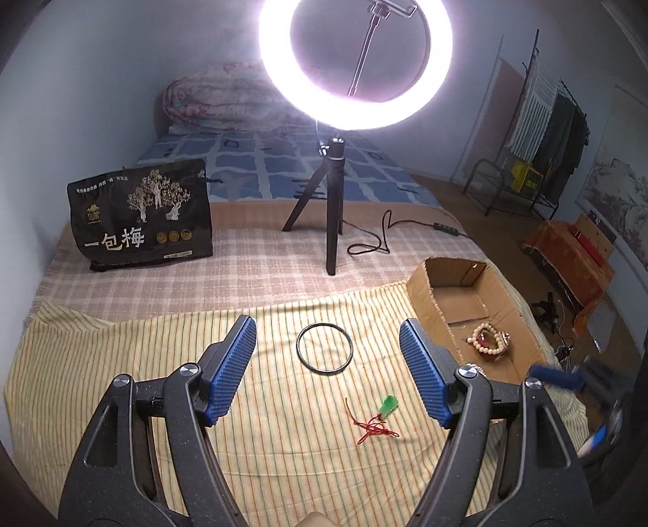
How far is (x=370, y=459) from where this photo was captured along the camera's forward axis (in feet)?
0.631

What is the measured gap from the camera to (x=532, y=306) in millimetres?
933

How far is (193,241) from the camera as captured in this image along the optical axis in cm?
33.4

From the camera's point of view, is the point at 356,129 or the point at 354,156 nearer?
the point at 356,129

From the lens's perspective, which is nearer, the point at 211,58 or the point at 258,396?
the point at 258,396

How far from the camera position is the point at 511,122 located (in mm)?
1268

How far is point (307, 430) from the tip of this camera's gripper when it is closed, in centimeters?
16.5

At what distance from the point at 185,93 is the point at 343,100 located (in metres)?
0.829

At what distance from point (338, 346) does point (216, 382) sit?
0.794 feet

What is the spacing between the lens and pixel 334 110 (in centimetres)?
27.4

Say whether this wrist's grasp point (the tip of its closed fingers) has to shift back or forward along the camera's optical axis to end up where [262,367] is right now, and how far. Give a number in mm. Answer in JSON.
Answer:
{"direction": "forward", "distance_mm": 124}

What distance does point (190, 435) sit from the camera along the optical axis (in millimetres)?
45

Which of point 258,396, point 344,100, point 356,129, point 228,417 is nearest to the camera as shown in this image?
point 228,417

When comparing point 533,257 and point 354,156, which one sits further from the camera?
point 533,257

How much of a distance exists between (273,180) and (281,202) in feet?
0.483

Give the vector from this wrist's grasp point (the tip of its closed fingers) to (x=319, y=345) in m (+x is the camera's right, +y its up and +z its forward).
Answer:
(-0.007, -0.074, 0.159)

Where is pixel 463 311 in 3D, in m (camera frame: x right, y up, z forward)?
(0.233, -0.093, 0.367)

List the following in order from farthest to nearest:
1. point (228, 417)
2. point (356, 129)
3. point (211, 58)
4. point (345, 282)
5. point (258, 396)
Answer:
point (211, 58)
point (345, 282)
point (356, 129)
point (258, 396)
point (228, 417)

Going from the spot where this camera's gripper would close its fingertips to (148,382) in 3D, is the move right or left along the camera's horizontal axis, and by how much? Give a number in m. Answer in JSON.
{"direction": "left", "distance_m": 0.064}

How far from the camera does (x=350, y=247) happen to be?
0.450m

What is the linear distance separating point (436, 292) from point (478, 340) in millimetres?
112

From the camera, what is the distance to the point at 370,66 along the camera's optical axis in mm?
243

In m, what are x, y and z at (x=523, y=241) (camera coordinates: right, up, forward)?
(1.449, 0.105, 1.393)

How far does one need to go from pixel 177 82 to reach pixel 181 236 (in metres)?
0.792

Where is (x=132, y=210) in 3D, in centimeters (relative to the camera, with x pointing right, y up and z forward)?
(-27.4, 6.4, 27.3)

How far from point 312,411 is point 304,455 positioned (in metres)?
0.052

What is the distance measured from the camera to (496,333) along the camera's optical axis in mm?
322
